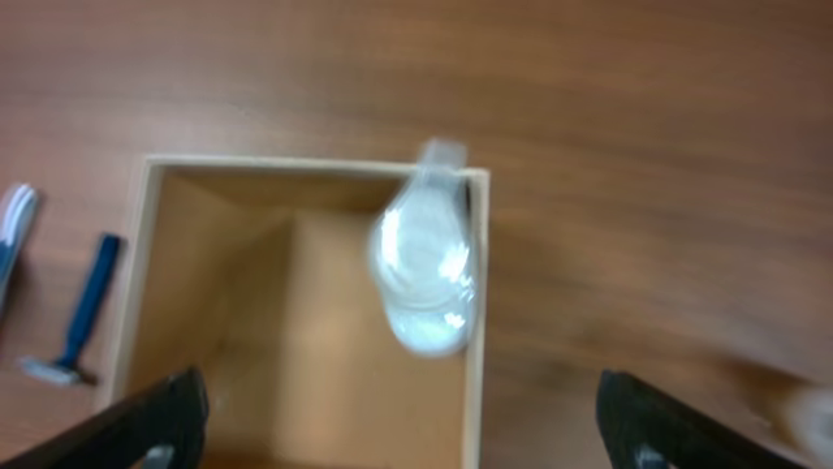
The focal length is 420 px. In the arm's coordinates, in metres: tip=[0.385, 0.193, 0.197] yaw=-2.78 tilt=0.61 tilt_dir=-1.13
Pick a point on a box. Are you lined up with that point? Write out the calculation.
Box: at (250, 301)
Spot straight below the gripper: (425, 349)
Offset right in the image ≈ -0.135 m
Offset up in the image ≈ 0.023 m
Image right, in the arm's axes = (cos(yaw), sin(yaw)) = (cos(-2.78), sin(-2.78)) = (-0.935, -0.354)
Image up, in the arm's axes = (-sin(yaw), cos(yaw)) = (0.354, -0.935)
Move = offset right * image right + offset up * image up = -0.135 * (-0.935, -0.354) + 0.023 * (0.354, -0.935) = (0.134, 0.026) m
Target = tip + move = (0.385, 0.193) + (0.134, 0.026) = (0.519, 0.219) m
Length of the move = sqrt(0.134^2 + 0.026^2) = 0.136 m
Lined up (within 0.02 m)? 0.136 >= 0.02, so no
